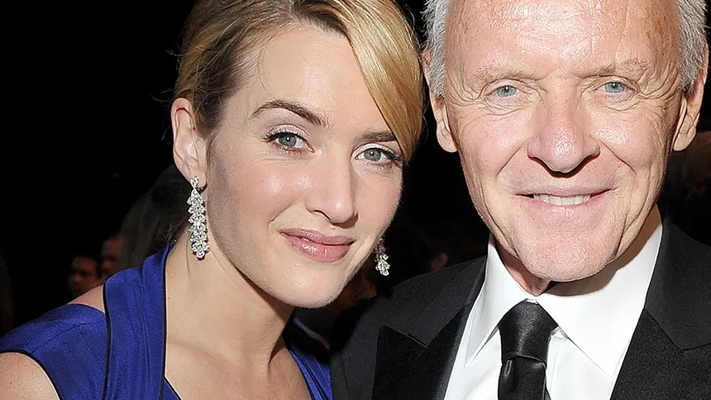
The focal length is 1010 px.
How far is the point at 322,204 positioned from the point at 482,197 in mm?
378

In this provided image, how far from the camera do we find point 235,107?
198 cm

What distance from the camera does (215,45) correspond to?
2040 millimetres

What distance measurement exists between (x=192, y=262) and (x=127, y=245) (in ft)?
5.17

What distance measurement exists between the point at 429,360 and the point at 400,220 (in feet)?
8.21

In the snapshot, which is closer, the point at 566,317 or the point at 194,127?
the point at 566,317

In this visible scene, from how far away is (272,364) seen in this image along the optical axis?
2.22 m

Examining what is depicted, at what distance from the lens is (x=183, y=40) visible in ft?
7.16

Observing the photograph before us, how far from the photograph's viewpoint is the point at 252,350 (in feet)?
7.07

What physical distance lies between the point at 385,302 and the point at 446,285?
175 mm

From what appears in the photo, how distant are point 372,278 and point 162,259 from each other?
260 centimetres

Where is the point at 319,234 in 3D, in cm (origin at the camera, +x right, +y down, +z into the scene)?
(-7, 7, 194)

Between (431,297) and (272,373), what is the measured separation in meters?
0.40

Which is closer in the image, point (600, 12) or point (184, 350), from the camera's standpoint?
point (600, 12)

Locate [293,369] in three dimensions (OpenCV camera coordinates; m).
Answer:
(-0.14, 0.38, 2.27)

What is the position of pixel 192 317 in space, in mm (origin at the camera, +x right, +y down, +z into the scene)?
(-332, 240, 2100)

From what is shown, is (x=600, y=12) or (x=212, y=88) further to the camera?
(x=212, y=88)

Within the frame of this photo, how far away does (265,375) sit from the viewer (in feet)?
7.11

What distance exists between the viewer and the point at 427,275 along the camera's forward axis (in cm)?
219

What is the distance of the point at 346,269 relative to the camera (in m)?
2.01

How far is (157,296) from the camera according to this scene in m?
2.06
